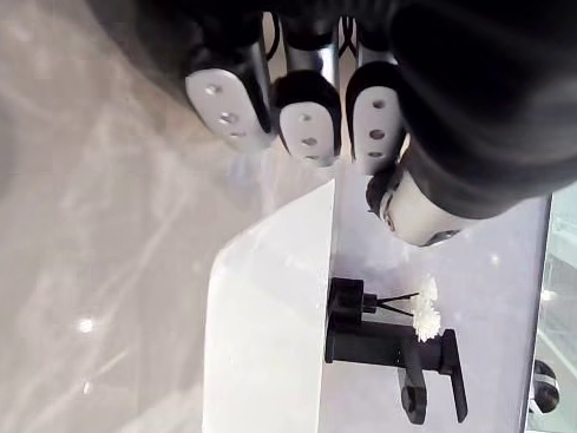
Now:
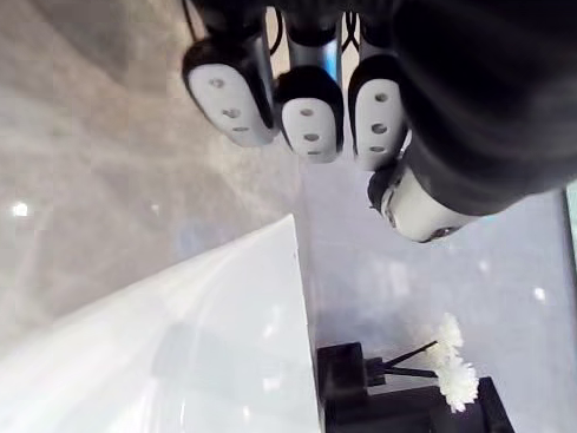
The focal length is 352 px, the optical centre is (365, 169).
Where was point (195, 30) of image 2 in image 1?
hidden
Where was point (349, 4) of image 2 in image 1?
on the gripper
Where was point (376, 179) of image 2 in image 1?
on the gripper
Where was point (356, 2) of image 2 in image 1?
on the gripper
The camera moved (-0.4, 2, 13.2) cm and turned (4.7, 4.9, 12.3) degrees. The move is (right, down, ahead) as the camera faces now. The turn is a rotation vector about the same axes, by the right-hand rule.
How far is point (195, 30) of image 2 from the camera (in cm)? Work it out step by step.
Match in image 1: hidden, so can't triangulate
Depth ~ 18.5 cm
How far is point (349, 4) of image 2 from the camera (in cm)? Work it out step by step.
Match in image 1: it moves with the camera, so can't triangulate
Depth ~ 6.7 cm
